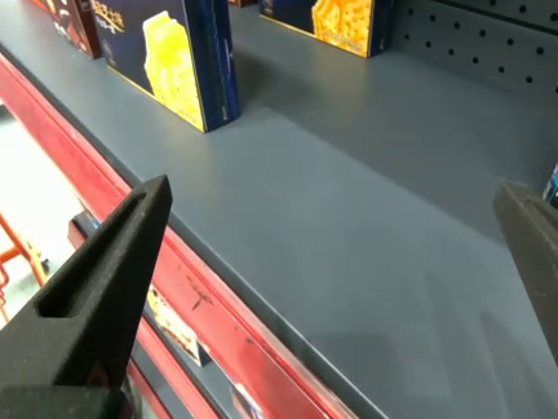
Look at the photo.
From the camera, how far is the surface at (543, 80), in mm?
Somewhere near 352 millimetres.

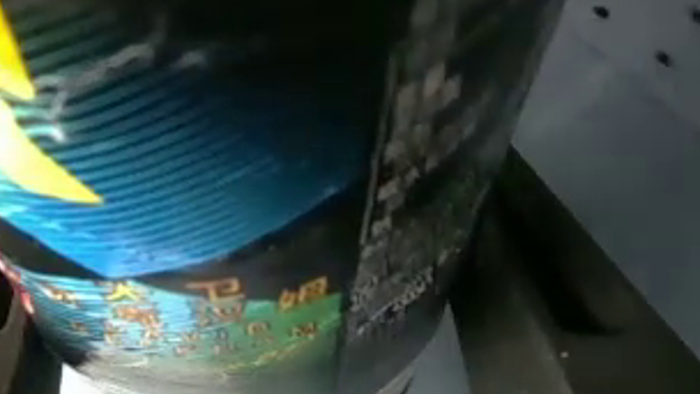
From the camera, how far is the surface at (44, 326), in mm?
Somewhere near 83 millimetres.

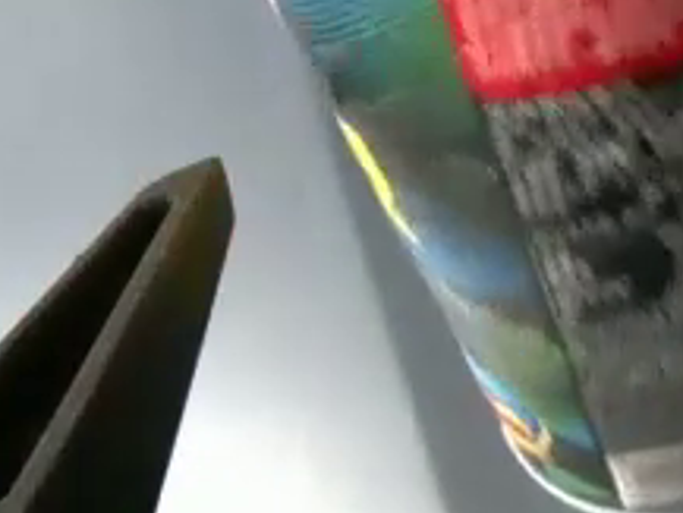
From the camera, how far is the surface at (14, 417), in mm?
Somewhere near 93 millimetres.

